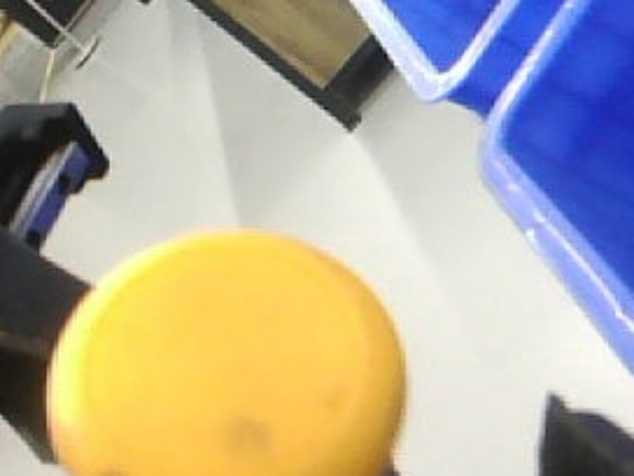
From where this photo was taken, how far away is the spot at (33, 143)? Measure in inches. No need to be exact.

Looks like 9in.

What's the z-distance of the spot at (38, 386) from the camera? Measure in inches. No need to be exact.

I'd estimate 7in.

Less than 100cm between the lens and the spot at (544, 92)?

yep

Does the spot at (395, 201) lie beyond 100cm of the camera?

yep

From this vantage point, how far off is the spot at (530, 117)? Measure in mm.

Roughly 448mm from the viewpoint.

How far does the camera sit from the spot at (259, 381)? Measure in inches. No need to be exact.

About 5in.

